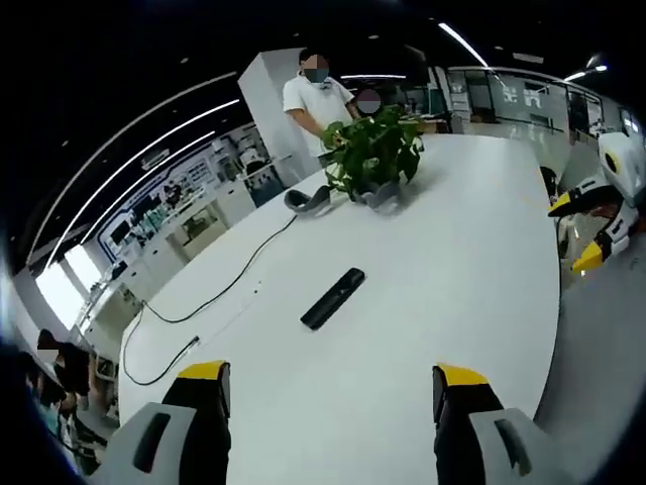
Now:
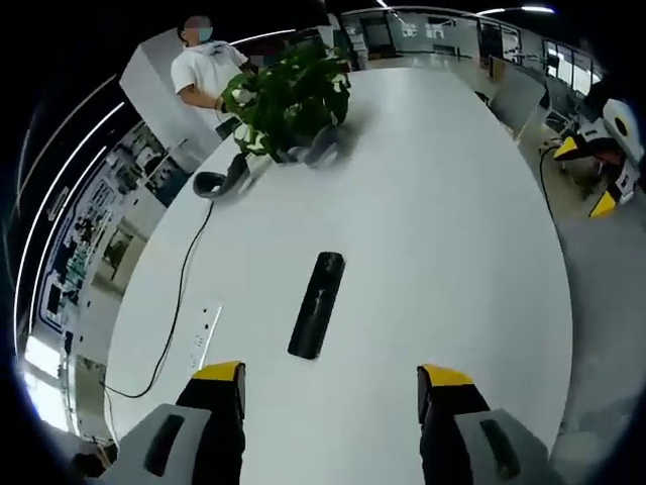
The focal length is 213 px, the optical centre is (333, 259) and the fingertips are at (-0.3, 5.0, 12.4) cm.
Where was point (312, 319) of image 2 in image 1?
[327, 306]
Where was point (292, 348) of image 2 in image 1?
[304, 318]
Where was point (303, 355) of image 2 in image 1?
[309, 325]
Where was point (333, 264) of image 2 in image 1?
[357, 278]
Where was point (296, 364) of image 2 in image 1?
[302, 330]
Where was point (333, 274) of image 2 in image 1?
[354, 284]
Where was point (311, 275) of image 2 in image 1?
[339, 279]
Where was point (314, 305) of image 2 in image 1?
[332, 298]
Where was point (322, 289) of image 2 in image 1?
[343, 290]
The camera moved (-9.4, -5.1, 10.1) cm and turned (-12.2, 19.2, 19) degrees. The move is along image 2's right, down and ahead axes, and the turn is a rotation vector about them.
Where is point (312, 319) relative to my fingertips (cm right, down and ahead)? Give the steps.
In image 1: (327, 306)
Lens distortion: small
Without the rotation = (327, 306) rotated by (12.2, -19.2, -19) degrees = (263, 273)
Disparity in x = 263 − 312 = -49 px
Pixels from centre = 263 − 333 = -70 px
Depth = (focal length × move right − pixels from centre × move ahead) ÷ disparity = (213 × (-9.4) − (-70) × 10.1) ÷ (-49) = (-2002.2 − (-707)) ÷ (-49) = -1295.2 ÷ (-49) = 26.4 cm
Right of the camera ≈ -2.6 cm
Down from the camera ≈ 7.6 cm
Offset = (right, down, depth) − fingertips = (-2.6, 7.6, 26.4) − (-0.3, 5.0, 12.4) = (-2.3, 2.6, 14.0) cm
Is that point where the fingertips would close? no
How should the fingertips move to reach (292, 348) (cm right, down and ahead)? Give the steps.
In image 1: (304, 318)
Lens distortion: small
Without the rotation = (304, 318) rotated by (12.2, -19.2, -19) degrees = (244, 293)
Disparity in y = 293 − 348 = -55 px
Pixels from centre = 293 − 259 = 34 px
Depth = (focal length × move down − pixels from centre × move ahead) ÷ disparity = (213 × (-5.1) − 34 × 10.1) ÷ (-55) = (-1086.3 − 343.4) ÷ (-55) = -1429.7 ÷ (-55) = 26.0 cm
Right of the camera ≈ -5.4 cm
Down from the camera ≈ 11.6 cm
Offset = (right, down, depth) − fingertips = (-5.4, 11.6, 26.0) − (-0.3, 5.0, 12.4) = (-5.1, 6.6, 13.6) cm
Is that point where the fingertips would close? no
